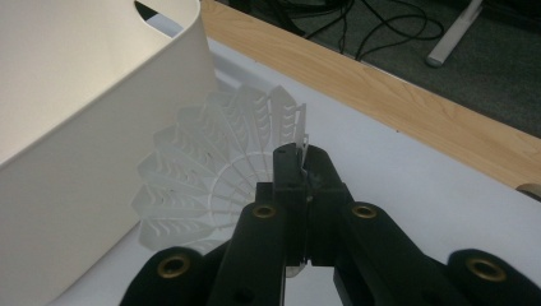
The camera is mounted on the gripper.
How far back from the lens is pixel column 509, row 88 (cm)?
112.3cm
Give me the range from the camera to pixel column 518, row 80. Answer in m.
1.142m
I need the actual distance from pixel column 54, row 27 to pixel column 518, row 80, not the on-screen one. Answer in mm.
1527mm
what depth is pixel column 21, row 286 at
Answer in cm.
18.7cm
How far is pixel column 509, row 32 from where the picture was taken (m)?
1.291m
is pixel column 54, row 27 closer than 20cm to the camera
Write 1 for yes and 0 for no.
0
